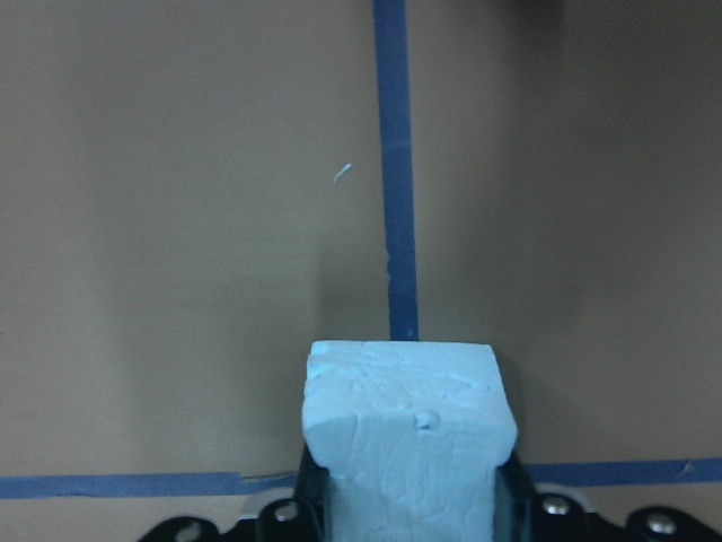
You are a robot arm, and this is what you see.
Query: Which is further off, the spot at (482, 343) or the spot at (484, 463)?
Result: The spot at (482, 343).
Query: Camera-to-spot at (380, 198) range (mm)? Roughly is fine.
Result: 172 mm.
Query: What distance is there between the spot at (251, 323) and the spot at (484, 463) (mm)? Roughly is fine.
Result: 92 mm.
